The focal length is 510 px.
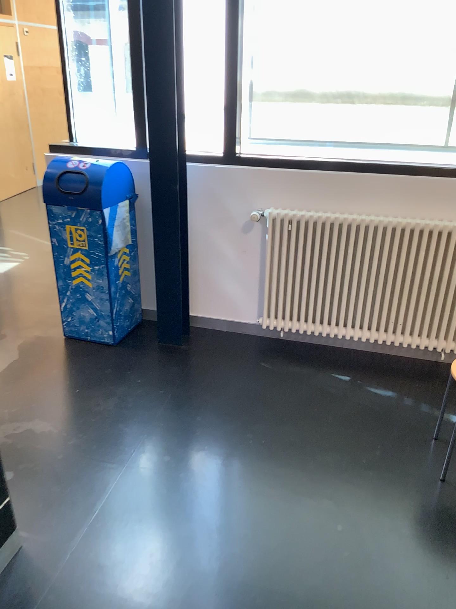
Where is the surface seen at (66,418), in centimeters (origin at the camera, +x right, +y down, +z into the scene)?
(-78, 58, 244)

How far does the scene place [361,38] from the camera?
2619 mm

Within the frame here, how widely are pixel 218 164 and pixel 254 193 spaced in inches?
10.3

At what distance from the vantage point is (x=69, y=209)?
2795 millimetres

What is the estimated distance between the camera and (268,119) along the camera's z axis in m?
2.92

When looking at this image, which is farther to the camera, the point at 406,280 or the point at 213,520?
the point at 406,280

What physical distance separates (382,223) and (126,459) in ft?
5.84

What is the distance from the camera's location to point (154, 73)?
98.2 inches

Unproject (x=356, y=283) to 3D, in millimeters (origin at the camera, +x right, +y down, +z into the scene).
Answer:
(740, -84, 2895)

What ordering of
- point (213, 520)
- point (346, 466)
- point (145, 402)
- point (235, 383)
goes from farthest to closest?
point (235, 383)
point (145, 402)
point (346, 466)
point (213, 520)

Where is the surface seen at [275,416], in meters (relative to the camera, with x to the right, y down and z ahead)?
(0.24, 0.58, 2.50)

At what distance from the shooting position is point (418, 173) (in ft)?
8.71

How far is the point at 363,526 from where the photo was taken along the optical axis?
190 centimetres

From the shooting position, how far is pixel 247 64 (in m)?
2.80

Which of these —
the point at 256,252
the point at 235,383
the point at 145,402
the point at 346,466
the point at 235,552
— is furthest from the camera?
the point at 256,252

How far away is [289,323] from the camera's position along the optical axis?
10.2 feet

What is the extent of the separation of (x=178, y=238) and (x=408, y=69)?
1496 millimetres

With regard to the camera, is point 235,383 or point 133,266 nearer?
point 235,383

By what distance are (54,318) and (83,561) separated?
193 cm

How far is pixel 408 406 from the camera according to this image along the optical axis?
258cm

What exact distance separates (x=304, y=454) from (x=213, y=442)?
0.41m

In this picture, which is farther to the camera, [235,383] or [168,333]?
[168,333]

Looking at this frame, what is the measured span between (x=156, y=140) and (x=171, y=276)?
0.76 m
